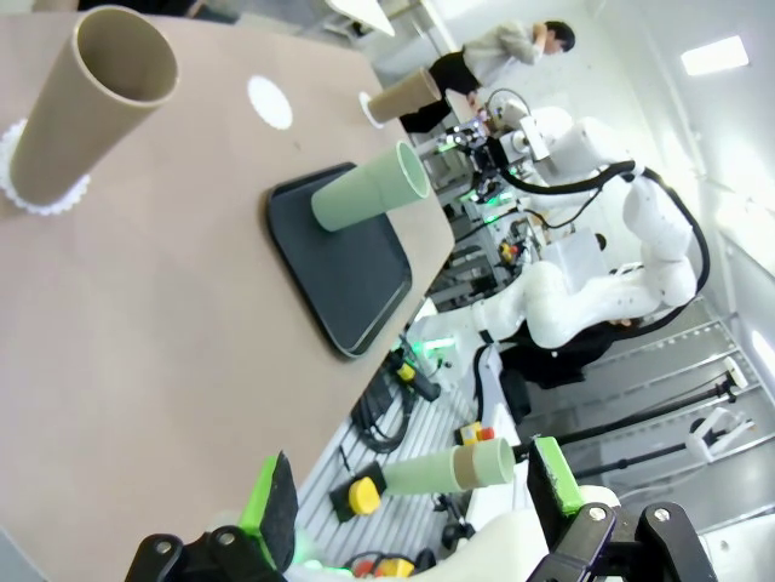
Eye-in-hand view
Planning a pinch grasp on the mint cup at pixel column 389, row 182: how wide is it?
Roughly 0.071 m.
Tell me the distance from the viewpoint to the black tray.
0.682 m or so.
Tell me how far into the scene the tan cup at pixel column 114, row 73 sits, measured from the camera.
The depth is 0.257 m.
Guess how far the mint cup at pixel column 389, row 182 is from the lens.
0.570 m from the camera.
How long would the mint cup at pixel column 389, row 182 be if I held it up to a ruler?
around 0.175 m
